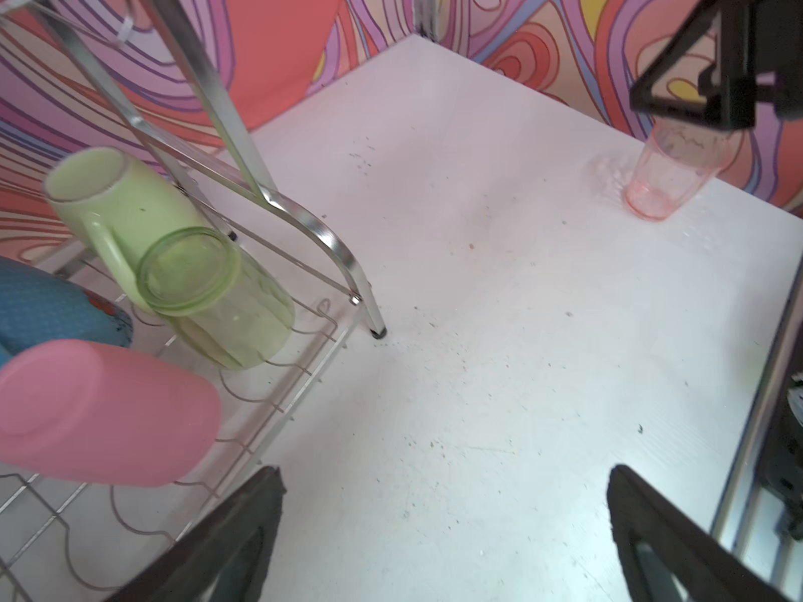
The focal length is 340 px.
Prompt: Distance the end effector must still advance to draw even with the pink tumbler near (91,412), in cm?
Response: 7.3 centimetres in the pointing direction.

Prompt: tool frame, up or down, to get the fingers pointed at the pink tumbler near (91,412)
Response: In the tool frame, the vertical direction toward the pink tumbler near (91,412) is down.

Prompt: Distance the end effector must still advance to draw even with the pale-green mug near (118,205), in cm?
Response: 19.1 centimetres in the pointing direction.

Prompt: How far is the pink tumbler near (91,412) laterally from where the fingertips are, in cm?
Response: 18.4 centimetres left to line up with the pink tumbler near (91,412).

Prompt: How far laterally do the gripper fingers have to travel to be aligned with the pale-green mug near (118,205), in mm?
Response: Close to 237 millimetres left.

